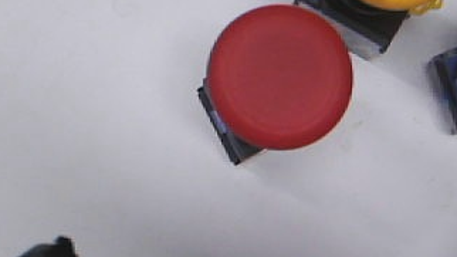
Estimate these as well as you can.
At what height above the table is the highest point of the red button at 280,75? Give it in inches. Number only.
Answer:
2.9
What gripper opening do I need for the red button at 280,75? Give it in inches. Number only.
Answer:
1.5
